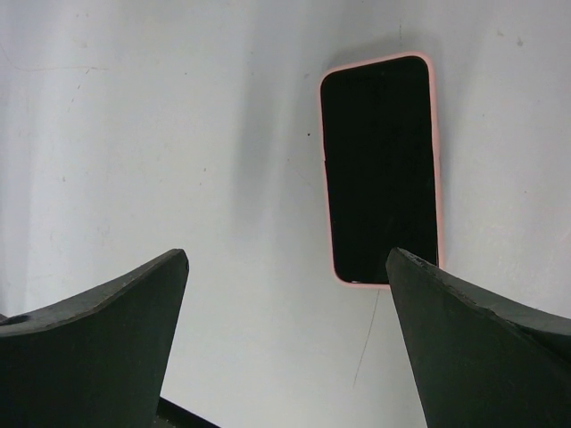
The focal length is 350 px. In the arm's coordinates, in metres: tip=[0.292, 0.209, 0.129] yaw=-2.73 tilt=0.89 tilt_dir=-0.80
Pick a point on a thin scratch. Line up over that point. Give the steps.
Thin scratch: at (368, 334)
Spot straight below the gripper: (346, 222)
Offset right in the image ≈ 0.013 m
Offset up in the image ≈ -0.084 m
Image right, in the arm's axes = (cos(yaw), sin(yaw)) = (cos(-2.73), sin(-2.73)) = (-0.916, -0.400)
Image up, in the arm's axes = (-sin(yaw), cos(yaw)) = (0.400, -0.916)
Move = offset right × image right + offset up × image up = 0.013 × (-0.916, -0.400) + (-0.084) × (0.400, -0.916) = (-0.046, 0.072) m
Goal = tip + move = (0.292, 0.209) + (-0.046, 0.072) = (0.246, 0.281) m
Distance to move = √((-0.046)² + 0.072²) = 0.085 m
Lined up already (within 0.02 m)? 0.085 ≥ 0.02, so no
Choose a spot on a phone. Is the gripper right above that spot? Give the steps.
Phone: at (381, 170)
Spot straight below the gripper: (346, 222)
Offset right in the image ≈ 0.023 m
Offset up in the image ≈ 0.036 m
Image right, in the arm's axes = (cos(yaw), sin(yaw)) = (cos(-2.73), sin(-2.73)) = (-0.916, -0.400)
Image up, in the arm's axes = (-sin(yaw), cos(yaw)) = (0.400, -0.916)
Move = offset right × image right + offset up × image up = 0.023 × (-0.916, -0.400) + 0.036 × (0.400, -0.916) = (-0.007, -0.042) m
Goal = tip + move = (0.292, 0.209) + (-0.007, -0.042) = (0.285, 0.167) m
Distance to move = √((-0.007)² + (-0.042)²) = 0.043 m
Lined up (within 0.02 m)? 0.043 ≥ 0.02, so no
